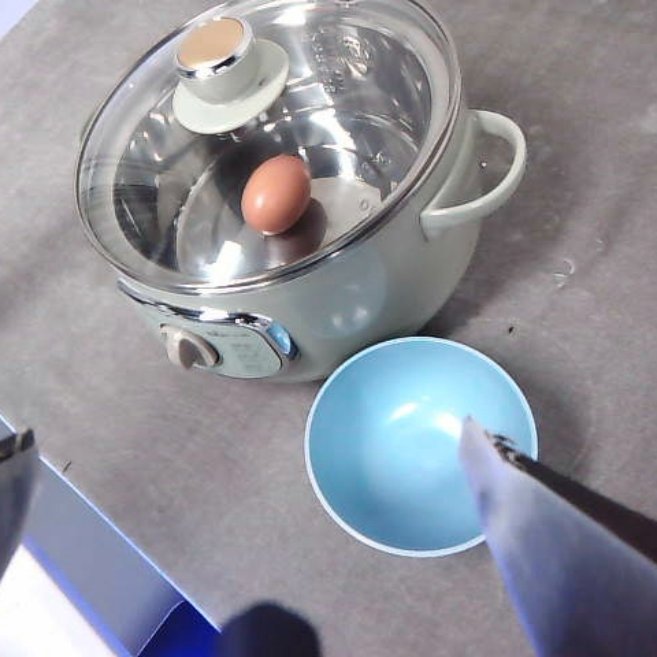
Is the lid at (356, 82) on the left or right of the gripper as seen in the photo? right
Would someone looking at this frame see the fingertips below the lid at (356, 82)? yes
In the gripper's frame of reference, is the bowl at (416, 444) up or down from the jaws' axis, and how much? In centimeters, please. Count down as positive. 13
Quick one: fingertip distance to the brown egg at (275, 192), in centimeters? 29
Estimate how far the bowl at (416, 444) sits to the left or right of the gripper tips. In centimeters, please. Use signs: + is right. 10
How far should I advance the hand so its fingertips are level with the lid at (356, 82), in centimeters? 31
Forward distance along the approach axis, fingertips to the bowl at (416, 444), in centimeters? 21
